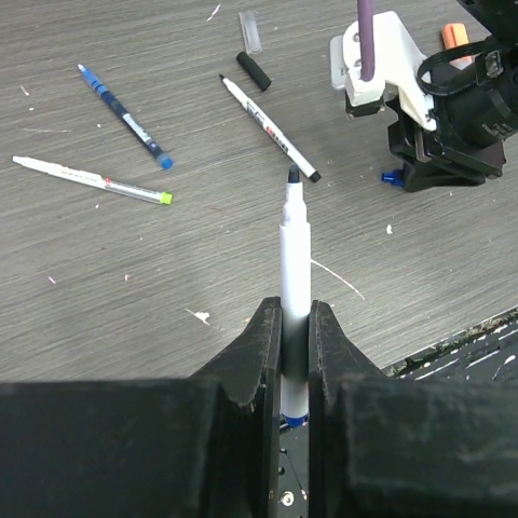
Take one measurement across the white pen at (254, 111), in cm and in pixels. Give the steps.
Actual size ≈ 13.3 cm
Opposite edges: (221, 74), (317, 179)
Size in pixels = sqrt((317 - 221)^2 + (179 - 74)^2) = 142 px
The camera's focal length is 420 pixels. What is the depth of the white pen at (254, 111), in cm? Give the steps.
Distance from the camera = focal length * actual size / size in pixels = 420 * 13.3 / 142 = 39.3 cm
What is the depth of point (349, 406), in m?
0.034
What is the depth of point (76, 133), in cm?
35.8
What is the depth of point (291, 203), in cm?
11.9
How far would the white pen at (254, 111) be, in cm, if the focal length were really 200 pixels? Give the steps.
Distance from the camera = focal length * actual size / size in pixels = 200 * 13.3 / 142 = 18.7 cm
